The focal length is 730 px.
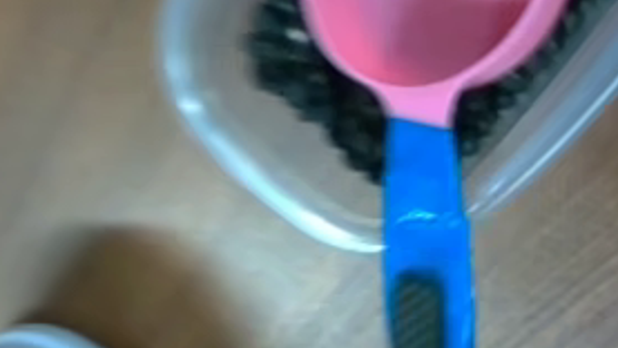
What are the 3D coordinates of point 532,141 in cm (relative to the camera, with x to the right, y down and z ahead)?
(5.7, -0.8, 19.2)

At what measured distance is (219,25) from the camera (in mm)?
239

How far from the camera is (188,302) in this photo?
0.350 metres

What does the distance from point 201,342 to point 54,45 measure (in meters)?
0.162

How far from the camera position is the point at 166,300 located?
0.356 meters

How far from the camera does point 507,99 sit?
0.233m

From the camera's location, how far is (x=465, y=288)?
193mm

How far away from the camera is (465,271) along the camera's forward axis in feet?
0.632

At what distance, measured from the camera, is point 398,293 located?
0.201 metres

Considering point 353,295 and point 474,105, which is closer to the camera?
point 474,105

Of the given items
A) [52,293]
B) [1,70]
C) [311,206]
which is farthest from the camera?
[52,293]

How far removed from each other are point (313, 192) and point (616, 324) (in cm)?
12.5

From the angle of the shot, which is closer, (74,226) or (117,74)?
(117,74)

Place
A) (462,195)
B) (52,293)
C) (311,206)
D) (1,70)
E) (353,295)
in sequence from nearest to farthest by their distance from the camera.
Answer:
(462,195) < (311,206) < (353,295) < (1,70) < (52,293)

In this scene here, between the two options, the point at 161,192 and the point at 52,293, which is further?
the point at 52,293

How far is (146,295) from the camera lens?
14.20 inches

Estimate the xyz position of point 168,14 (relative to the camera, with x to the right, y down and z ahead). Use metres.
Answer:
(-0.045, -0.051, 0.224)

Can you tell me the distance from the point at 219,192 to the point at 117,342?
0.114m

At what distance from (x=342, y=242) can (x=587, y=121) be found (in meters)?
0.075

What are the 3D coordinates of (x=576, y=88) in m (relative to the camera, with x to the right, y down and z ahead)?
(0.065, -0.021, 0.184)

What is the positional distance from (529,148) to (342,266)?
0.133m

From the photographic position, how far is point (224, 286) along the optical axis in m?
0.339

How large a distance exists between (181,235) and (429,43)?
16.7cm
